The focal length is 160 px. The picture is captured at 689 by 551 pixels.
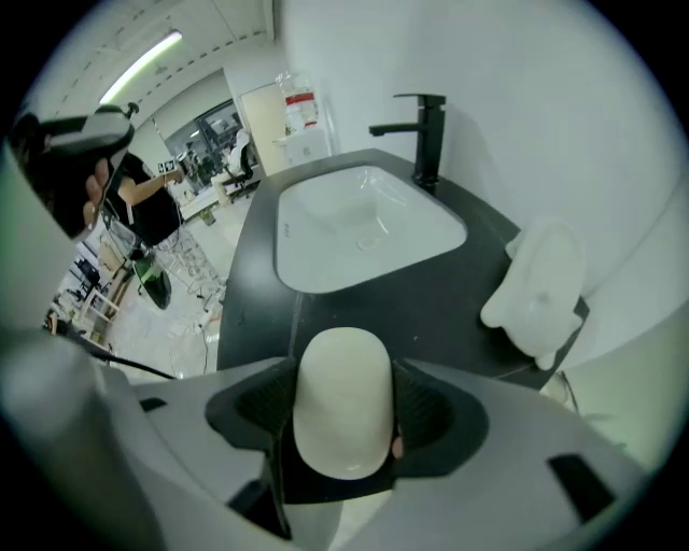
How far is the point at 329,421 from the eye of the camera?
0.228 feet

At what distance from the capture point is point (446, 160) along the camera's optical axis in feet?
0.939

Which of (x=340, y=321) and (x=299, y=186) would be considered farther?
(x=299, y=186)

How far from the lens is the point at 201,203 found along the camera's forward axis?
8.579 feet

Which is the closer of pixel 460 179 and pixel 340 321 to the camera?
pixel 340 321

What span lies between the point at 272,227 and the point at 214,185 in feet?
11.268

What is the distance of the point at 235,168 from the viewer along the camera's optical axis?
222.8 cm

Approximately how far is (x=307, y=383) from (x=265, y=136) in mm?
3290

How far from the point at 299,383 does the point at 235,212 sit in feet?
10.140

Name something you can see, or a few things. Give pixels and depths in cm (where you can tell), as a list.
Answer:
- basin [361,221]: 46.7 cm
- dark counter [431,314]: 14.6 cm
- white soap dish [539,281]

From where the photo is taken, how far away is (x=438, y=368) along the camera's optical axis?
2.49 inches

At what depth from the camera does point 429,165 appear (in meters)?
0.283

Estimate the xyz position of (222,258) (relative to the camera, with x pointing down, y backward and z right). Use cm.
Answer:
(-21.6, -160.4, -141.9)

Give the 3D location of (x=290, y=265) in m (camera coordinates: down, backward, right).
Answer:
(-0.019, -0.236, -0.084)

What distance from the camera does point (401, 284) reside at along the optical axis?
171mm

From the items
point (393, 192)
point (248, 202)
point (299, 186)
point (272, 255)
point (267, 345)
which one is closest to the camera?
point (267, 345)

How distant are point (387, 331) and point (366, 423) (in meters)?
0.084

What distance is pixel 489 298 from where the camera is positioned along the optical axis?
0.142 m
